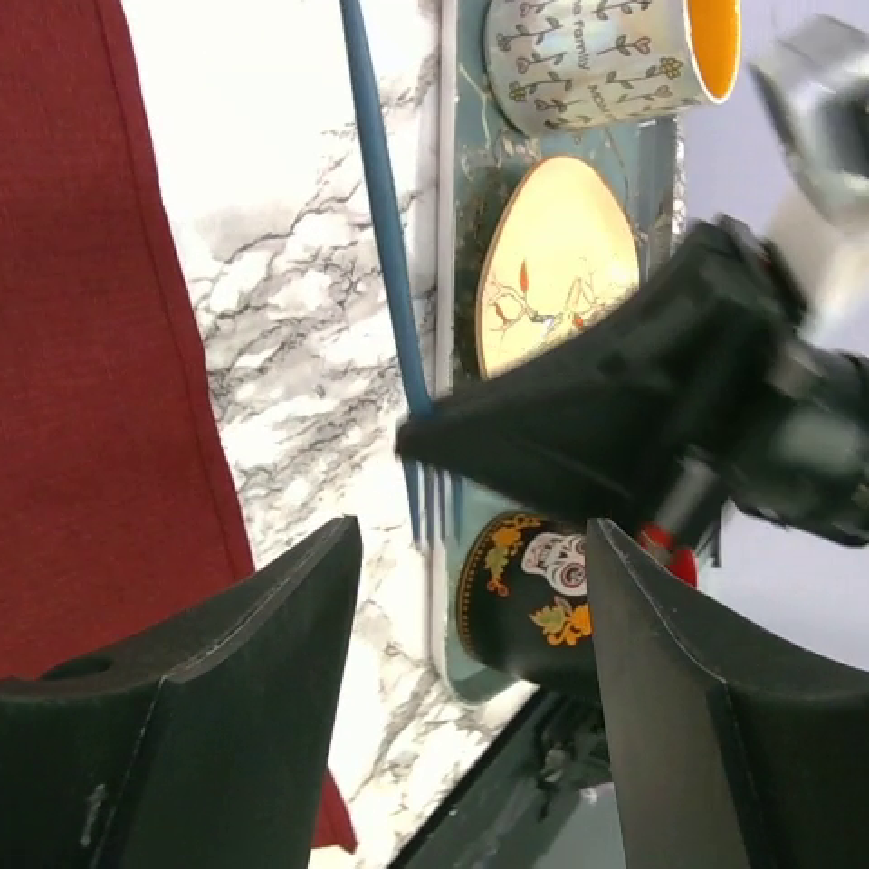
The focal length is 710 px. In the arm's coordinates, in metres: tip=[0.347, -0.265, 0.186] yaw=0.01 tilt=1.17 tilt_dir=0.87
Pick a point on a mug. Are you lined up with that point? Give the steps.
Mug: pixel (574, 64)
Spot straight below the gripper: (76, 471)
Gap right in the picture: about 0.226 m
Gap up in the picture: about 0.193 m
Picture right, in the arm's axes = (cos(yaw), sin(yaw)) = (cos(0.01), sin(0.01)) = (1.000, 0.010)
Picture up, in the arm's axes = (-sin(yaw), cos(yaw)) = (-0.010, 1.000)
Move = gap right * picture right + gap up * picture up = 0.226 * (1.000, 0.010) + 0.193 * (-0.010, 1.000) = (0.224, 0.195) m
New position = tip + move = (0.347, -0.265) + (0.224, 0.195) = (0.571, -0.070) m
Length of the move = sqrt(0.224^2 + 0.195^2) = 0.297 m
Lined up (within 0.02 m)? 0.297 >= 0.02, so no
